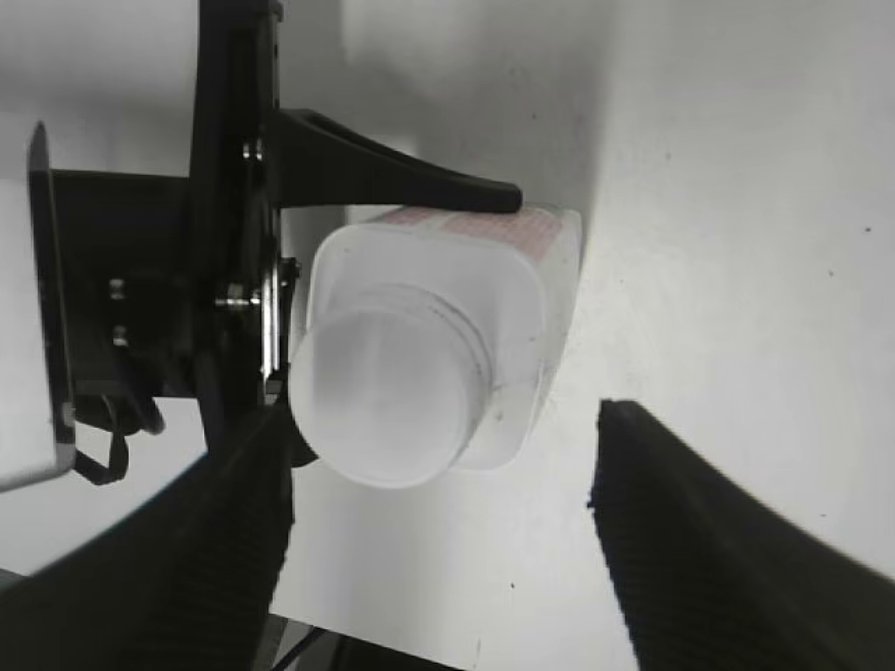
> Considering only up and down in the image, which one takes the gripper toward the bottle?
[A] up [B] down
A
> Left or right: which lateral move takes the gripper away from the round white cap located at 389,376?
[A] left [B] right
B
